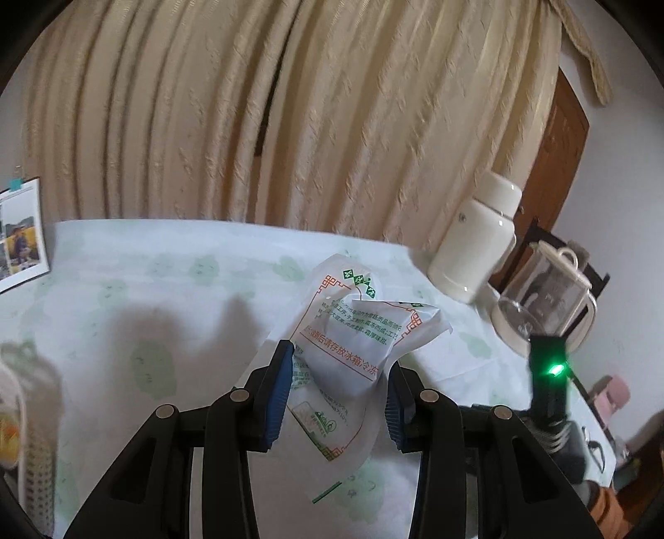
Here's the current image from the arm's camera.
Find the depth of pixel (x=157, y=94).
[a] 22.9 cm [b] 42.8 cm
b
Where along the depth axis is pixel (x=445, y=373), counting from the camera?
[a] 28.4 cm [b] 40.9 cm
a
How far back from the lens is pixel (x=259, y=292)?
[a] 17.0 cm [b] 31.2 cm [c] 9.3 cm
b
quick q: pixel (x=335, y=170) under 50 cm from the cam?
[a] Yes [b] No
b
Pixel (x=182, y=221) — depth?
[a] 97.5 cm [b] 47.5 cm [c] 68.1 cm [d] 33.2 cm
d
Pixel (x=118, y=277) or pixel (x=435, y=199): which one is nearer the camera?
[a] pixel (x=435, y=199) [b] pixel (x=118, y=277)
b
